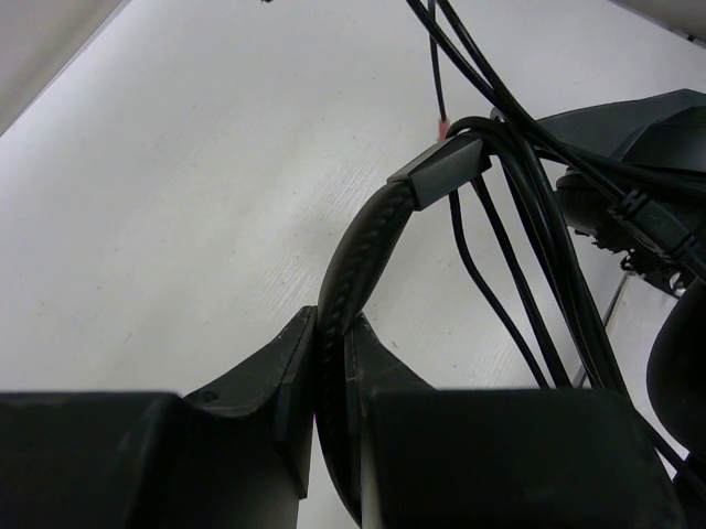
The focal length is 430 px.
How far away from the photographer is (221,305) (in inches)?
18.17

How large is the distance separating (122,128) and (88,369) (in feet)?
0.910

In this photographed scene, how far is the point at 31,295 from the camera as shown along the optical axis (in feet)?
1.483

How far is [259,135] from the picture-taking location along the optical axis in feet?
1.677

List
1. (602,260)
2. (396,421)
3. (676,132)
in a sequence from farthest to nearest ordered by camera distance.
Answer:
(602,260) > (676,132) > (396,421)

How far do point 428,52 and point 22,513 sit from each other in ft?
2.010

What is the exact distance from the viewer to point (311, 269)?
47.6cm

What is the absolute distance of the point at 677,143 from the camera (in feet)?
0.368

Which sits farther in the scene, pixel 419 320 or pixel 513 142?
pixel 419 320

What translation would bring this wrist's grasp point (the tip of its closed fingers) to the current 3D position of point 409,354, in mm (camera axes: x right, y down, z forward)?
(64, 73, 311)

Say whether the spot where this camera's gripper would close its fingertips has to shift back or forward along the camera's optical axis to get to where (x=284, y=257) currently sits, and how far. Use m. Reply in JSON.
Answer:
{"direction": "forward", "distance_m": 0.328}

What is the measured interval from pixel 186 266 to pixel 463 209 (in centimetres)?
31.9

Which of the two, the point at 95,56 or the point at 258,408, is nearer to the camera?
the point at 258,408

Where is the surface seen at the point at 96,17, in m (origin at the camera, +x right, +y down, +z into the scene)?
(-0.328, -0.321, 0.539)

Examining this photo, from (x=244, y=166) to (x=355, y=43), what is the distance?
219 millimetres

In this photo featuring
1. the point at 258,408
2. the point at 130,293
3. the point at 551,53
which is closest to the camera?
the point at 258,408

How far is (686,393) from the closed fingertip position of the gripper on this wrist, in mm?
127

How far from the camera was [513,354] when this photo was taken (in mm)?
467

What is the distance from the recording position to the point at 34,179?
483 mm

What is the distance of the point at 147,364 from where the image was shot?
1.453 ft

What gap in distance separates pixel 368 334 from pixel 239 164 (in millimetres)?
431

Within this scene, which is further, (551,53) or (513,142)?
(551,53)

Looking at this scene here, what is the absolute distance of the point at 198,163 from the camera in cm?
49.8

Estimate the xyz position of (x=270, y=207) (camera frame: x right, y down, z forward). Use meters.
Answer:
(-0.096, -0.072, 0.490)

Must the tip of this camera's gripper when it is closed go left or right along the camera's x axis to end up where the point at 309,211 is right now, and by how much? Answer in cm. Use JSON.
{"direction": "left", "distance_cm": 4.7}

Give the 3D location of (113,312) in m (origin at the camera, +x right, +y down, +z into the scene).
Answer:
(-0.257, 0.044, 0.453)

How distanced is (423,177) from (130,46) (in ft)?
1.872
